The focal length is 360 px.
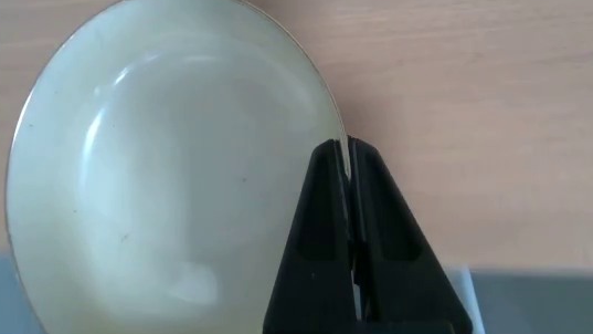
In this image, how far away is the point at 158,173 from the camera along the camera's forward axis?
0.532 feet

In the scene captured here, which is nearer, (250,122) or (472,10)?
(250,122)

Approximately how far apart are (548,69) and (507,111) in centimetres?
3.4

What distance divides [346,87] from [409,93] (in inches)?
1.43

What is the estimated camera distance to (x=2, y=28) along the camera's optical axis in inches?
11.18

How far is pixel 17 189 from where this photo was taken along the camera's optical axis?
0.494ft

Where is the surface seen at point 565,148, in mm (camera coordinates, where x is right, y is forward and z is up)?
(138, 175, 9)

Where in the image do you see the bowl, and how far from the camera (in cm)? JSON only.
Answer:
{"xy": [176, 171], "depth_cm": 16.0}

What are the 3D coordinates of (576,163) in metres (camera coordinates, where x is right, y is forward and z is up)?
(0.142, 0.172, 0.002)

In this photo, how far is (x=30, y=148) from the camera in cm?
15.2

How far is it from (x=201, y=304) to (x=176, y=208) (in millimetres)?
42

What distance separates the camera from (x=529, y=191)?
174 millimetres

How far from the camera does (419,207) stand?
183mm

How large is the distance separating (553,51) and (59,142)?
0.826 ft

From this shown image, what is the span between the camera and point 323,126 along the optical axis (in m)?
0.135

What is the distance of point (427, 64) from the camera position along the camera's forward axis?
202mm
